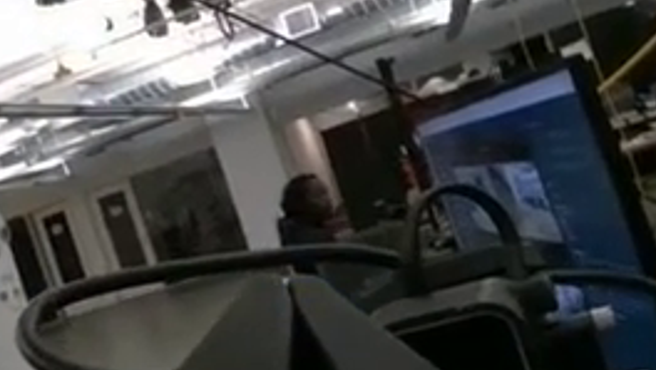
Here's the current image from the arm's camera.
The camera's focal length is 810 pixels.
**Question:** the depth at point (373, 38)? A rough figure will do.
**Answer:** approx. 533 cm

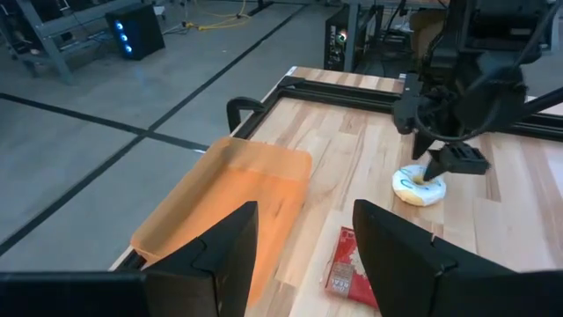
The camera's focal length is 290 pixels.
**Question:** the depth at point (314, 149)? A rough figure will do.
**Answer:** approx. 60 cm

